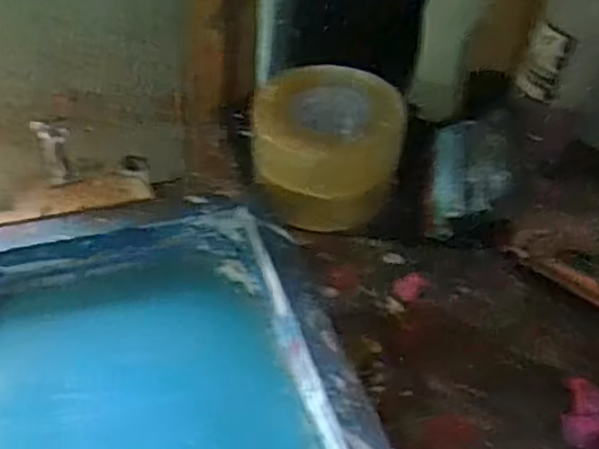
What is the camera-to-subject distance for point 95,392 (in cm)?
52.3

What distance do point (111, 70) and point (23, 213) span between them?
0.688 feet

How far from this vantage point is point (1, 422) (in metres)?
0.50

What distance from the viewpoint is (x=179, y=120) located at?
791mm

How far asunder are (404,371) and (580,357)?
0.15 metres

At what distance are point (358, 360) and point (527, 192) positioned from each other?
282mm

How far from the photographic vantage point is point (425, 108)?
2.563ft

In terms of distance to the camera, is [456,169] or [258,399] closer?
[258,399]

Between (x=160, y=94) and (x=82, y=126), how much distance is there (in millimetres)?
93

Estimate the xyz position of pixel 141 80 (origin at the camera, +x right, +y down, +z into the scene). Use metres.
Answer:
(-0.174, -0.158, 0.757)

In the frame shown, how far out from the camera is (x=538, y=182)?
2.336 ft

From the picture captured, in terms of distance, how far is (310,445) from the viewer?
0.50 meters

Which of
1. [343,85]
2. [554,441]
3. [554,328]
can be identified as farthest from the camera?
[343,85]

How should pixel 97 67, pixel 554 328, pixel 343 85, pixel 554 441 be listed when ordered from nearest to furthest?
pixel 554 441
pixel 554 328
pixel 343 85
pixel 97 67

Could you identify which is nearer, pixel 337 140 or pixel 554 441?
pixel 554 441

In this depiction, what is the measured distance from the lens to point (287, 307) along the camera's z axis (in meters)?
0.55

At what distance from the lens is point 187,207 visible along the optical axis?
627 millimetres

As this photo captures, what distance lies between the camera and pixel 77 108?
0.74 meters

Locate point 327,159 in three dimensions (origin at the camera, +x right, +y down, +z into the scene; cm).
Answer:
(2.5, -5.8, 62.2)

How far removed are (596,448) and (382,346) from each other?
0.17 metres

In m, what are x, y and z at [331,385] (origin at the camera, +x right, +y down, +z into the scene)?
(0.022, 0.114, 0.491)

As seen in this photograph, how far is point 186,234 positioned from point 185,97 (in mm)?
218
